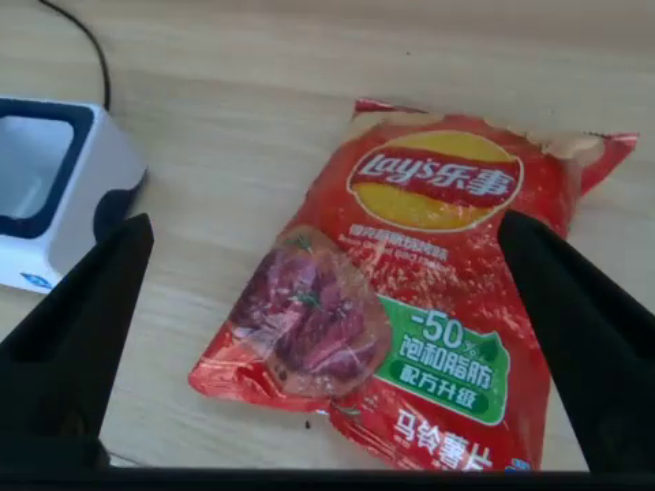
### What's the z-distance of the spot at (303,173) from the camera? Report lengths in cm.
30.2

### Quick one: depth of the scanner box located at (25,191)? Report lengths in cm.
25.2

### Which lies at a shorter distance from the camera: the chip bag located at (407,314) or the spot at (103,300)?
spot at (103,300)

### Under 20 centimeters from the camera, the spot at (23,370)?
yes

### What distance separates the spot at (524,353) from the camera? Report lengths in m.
0.182

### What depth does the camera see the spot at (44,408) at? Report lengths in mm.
65

